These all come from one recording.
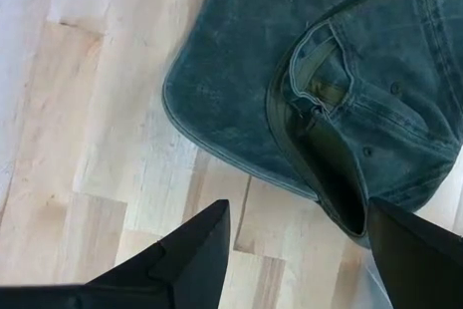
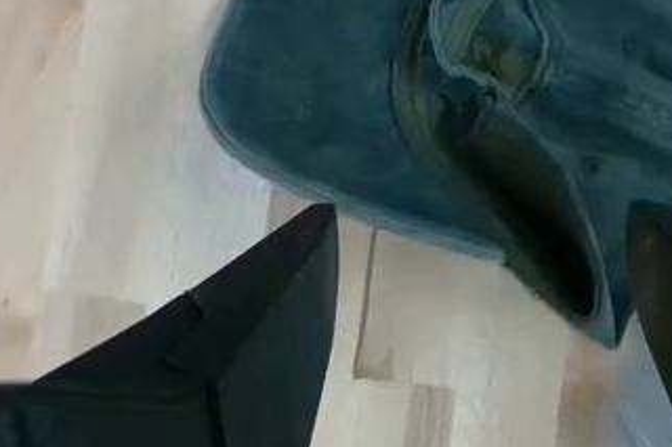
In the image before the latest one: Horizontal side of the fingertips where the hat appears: right
